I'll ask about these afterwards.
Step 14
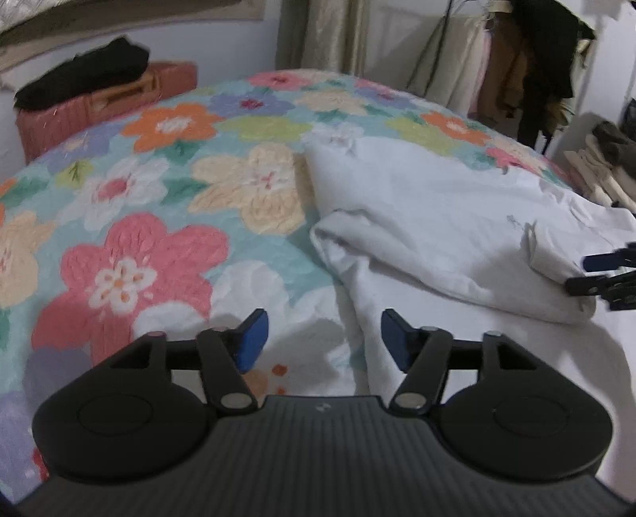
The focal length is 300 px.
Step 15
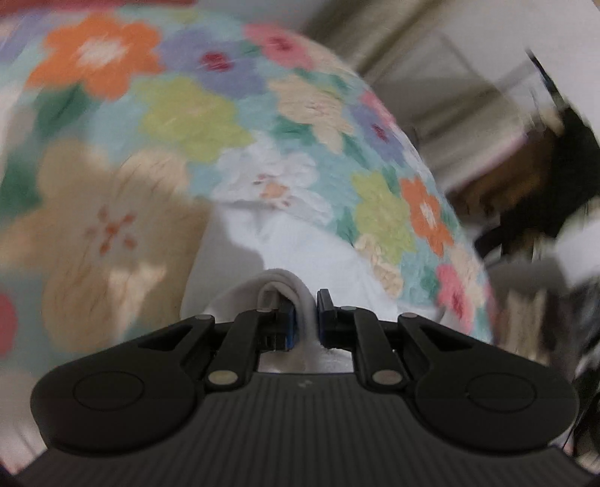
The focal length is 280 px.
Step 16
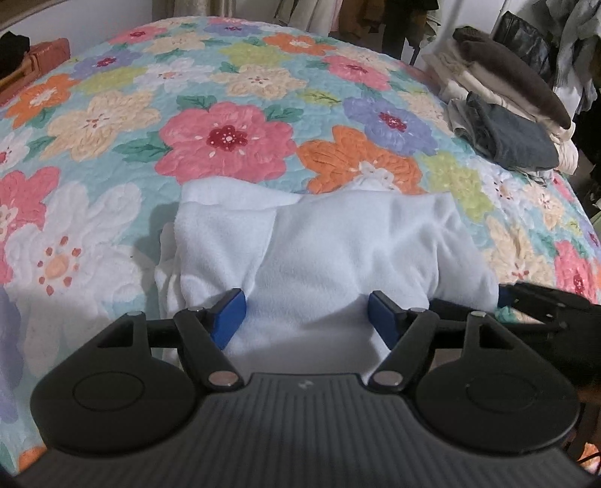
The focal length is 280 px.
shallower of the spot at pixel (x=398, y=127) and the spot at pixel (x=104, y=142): spot at pixel (x=104, y=142)
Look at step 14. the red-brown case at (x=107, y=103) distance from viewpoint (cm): 43
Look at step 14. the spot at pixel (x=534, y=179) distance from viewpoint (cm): 42
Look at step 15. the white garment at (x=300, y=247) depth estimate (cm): 23
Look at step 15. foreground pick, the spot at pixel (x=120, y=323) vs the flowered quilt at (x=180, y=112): spot at pixel (x=120, y=323)
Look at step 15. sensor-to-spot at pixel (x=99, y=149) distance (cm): 17
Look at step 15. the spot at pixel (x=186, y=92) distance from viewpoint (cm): 25
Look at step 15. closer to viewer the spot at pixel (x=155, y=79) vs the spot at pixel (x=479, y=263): spot at pixel (x=155, y=79)
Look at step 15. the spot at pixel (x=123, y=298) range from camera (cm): 14
